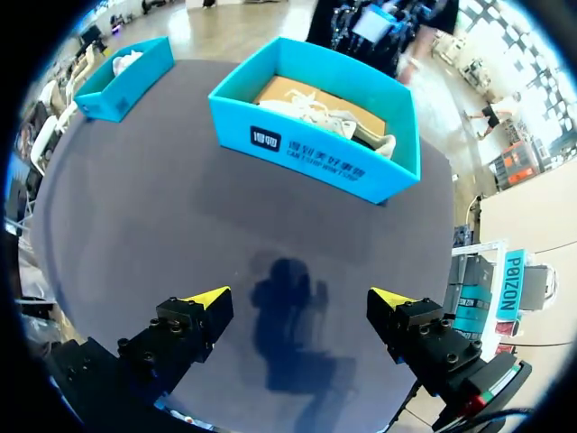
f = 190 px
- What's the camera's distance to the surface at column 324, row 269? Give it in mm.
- 347 mm
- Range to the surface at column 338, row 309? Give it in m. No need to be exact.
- 0.34 m
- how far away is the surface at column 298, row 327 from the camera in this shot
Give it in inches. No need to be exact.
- 12 in
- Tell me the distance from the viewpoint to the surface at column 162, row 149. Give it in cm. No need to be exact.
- 33 cm
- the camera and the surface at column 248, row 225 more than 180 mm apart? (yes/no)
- yes
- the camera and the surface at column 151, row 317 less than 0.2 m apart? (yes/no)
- no
